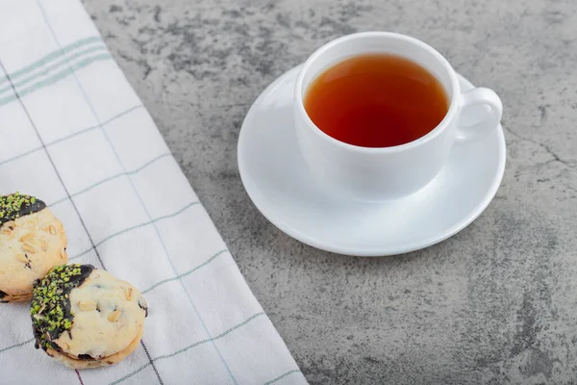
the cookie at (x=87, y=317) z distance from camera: 55.0 cm.
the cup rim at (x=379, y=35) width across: 8.7 cm.
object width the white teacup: 11.1 cm.
